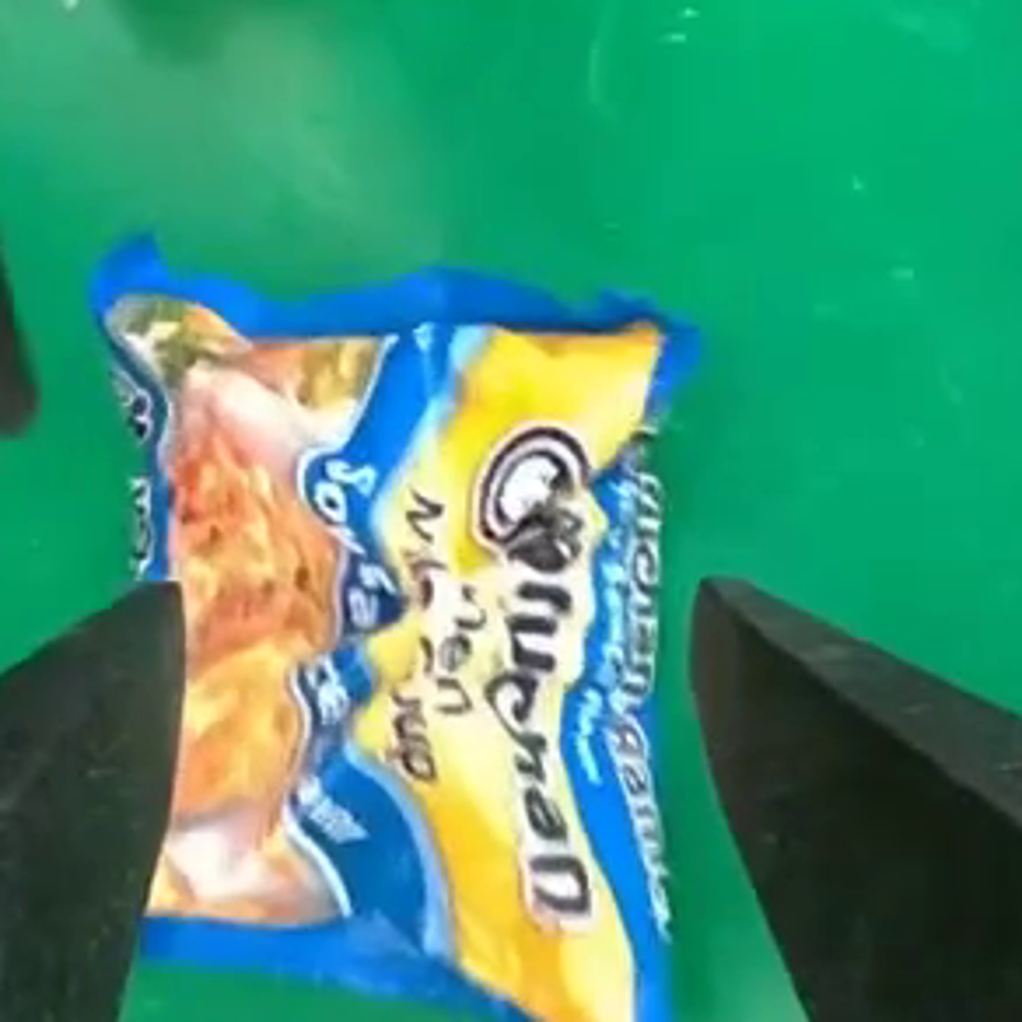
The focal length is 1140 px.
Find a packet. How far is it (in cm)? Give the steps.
Position in the image: (400, 488)
Edge pixels: (372, 993), (396, 280)
Size in the image = sqrt((396 - 372)^2 + (993 - 280)^2) = 713 px
Real size: about 12.0 cm
Distance = focal length * real size / size in the image = 1140 * 12.0 / 713 = 19.2 cm
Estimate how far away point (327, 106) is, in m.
0.260
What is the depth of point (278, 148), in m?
0.263
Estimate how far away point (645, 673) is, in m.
0.186
